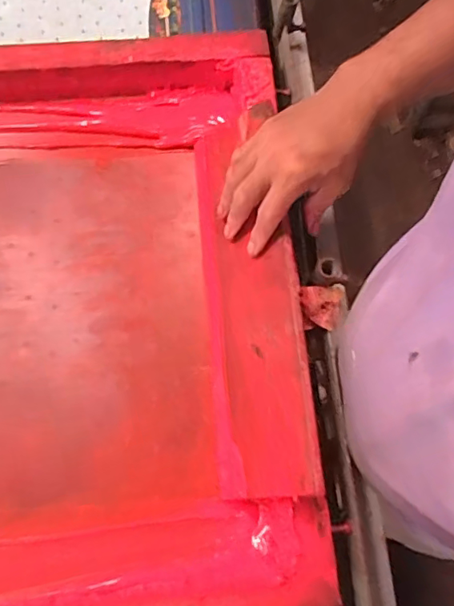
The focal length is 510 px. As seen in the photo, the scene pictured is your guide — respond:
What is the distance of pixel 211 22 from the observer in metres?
0.74

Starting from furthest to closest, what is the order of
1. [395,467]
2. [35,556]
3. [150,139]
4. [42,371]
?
[150,139], [42,371], [35,556], [395,467]

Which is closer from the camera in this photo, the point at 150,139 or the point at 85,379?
the point at 85,379

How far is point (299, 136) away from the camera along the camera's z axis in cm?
46.2

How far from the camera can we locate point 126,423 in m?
0.52

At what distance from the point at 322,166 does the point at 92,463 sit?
362 mm

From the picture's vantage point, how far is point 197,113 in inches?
24.65

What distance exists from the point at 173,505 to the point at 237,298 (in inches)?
8.28

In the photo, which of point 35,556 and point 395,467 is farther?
point 35,556

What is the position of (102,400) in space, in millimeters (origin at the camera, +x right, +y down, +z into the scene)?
(-126, 100, 528)

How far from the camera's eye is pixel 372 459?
0.43 m

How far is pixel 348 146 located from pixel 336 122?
2.4cm

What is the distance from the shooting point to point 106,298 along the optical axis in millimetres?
557

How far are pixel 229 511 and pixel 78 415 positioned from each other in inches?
7.03

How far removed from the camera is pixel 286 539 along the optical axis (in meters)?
0.46

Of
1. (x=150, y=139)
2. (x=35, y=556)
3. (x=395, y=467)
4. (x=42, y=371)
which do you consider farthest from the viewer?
(x=150, y=139)

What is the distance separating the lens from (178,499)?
0.50 m

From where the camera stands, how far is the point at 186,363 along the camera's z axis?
0.54m

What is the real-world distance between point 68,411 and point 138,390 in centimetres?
7.2

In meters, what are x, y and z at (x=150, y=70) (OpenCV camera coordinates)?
(-0.090, -0.278, 0.607)

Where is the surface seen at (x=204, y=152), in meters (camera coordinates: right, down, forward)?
(-0.026, -0.178, 0.602)

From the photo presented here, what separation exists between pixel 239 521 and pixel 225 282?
0.24 metres

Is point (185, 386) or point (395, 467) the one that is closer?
point (395, 467)
